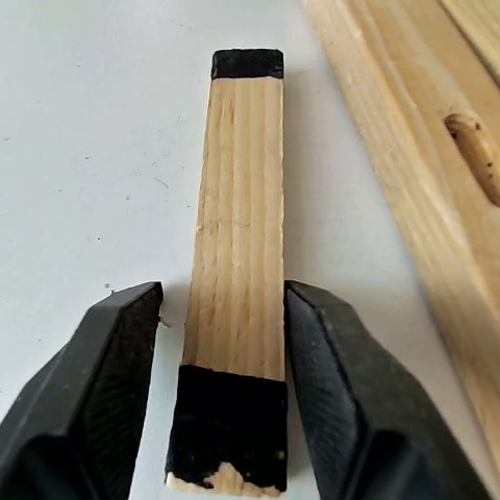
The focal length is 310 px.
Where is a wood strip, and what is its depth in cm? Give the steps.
Location: (235, 307)
Edges: (197, 228), (281, 228)
Span in pixels = 281 - 197 = 84 px
Physical span: about 2.7 cm
Depth = focal length * physical span / span in pixels = 310 * 2.7 / 84 = 10.0 cm
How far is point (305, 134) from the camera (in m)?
0.132
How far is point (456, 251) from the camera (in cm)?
8.5
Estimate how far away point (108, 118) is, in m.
0.138
